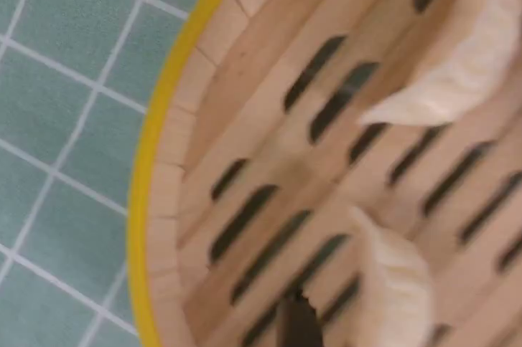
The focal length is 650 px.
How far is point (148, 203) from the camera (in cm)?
20.2
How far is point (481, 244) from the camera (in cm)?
20.5
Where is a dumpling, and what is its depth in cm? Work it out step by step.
Pixel: (395, 323)
Opposite edges: (359, 303), (434, 311)
Apparent size = sqrt((434 - 359)^2 + (311 - 303)^2) = 75 px
True size: about 2.3 cm
Distance from the camera = focal length * true size / apparent size = 650 * 2.3 / 75 = 19.9 cm
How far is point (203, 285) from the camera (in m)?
0.224
